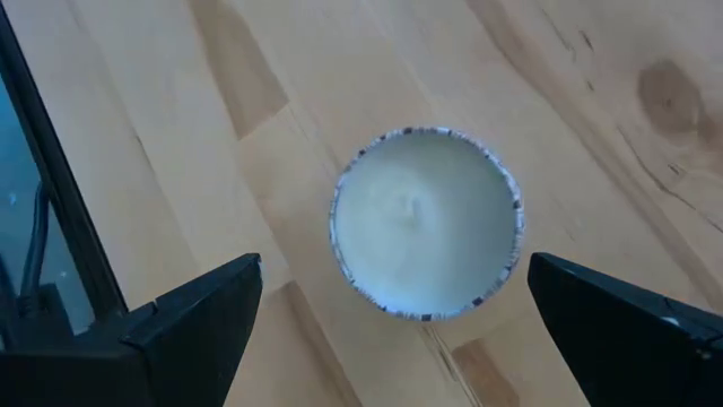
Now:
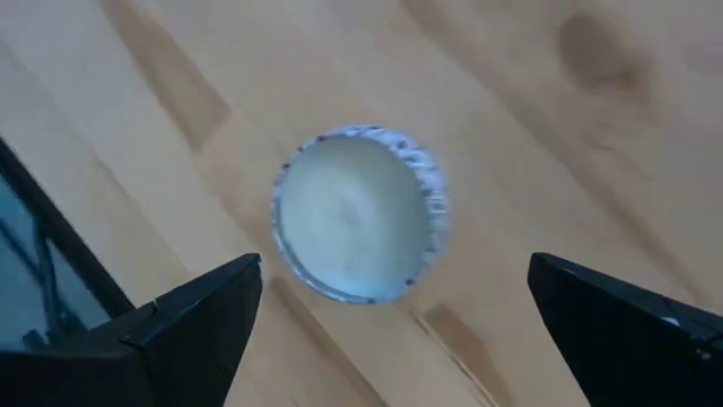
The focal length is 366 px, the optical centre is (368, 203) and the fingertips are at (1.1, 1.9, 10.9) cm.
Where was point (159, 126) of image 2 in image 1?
[208, 108]
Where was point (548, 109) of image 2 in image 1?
[622, 147]
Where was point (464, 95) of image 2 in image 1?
[538, 122]
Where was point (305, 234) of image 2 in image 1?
[358, 233]
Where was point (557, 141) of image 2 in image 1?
[628, 180]
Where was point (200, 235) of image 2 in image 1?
[220, 228]
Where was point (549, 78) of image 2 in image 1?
[626, 118]
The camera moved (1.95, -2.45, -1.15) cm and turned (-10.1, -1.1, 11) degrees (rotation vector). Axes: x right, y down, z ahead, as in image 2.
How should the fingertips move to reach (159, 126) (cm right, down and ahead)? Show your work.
Match in image 1: (208, 108)
Lens distortion: small
With the camera's turn undone = (208, 108) rotated by (10.1, 1.1, -11) degrees = (185, 71)
Shift in y = 71 − 126 = -55 px
Pixels from centre = 71 − 203 = -132 px
Depth = (focal length × move down − pixels from centre × move ahead) ÷ shift = (366 × (-2.45) − (-132) × (-1.15)) ÷ (-55) = (-896.7 − 151.8) ÷ (-55) = -1048.5 ÷ (-55) = 19.1 cm
Right of the camera = (x − centre x) × depth ÷ focal length = (159 − 368) × 19.1 ÷ 366 = -10.9 cm
Down from the camera = (y − centre y) × depth ÷ focal length = (126 − 203) × 19.1 ÷ 366 = -4.0 cm
Offset = (right, down, depth) − fingertips = (-10.9, -4.0, 19.1) − (1.1, 1.9, 10.9) = (-12.0, -5.9, 8.2) cm
Between the fingers? no
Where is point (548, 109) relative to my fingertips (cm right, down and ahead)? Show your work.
Match in image 1: (622, 147)
Lens distortion: small
With the camera's turn undone = (622, 147) rotated by (10.1, 1.1, -11) degrees = (625, 25)
Shift in y = 25 − 109 = -84 px
Pixels from centre = 25 − 203 = -178 px
Depth = (focal length × move down − pixels from centre × move ahead) ÷ shift = (366 × (-2.45) − (-178) × (-1.15)) ÷ (-84) = (-896.7 − 204.7) ÷ (-84) = -1101.4 ÷ (-84) = 13.1 cm
Right of the camera = (x − centre x) × depth ÷ focal length = (548 − 368) × 13.1 ÷ 366 = 6.4 cm
Down from the camera = (y − centre y) × depth ÷ focal length = (109 − 203) × 13.1 ÷ 366 = -3.4 cm
Offset = (right, down, depth) − fingertips = (6.4, -3.4, 13.1) − (1.1, 1.9, 10.9) = (5.3, -5.3, 2.2) cm
Between the fingers? no
